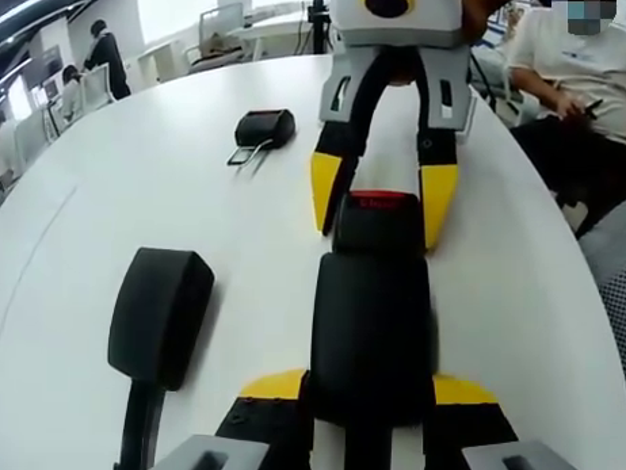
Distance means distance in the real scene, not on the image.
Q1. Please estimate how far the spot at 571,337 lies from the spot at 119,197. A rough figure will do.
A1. 0.40 m.

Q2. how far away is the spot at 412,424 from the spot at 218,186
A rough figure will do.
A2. 0.22 m.

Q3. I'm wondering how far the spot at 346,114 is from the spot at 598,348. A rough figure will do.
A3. 0.22 m.

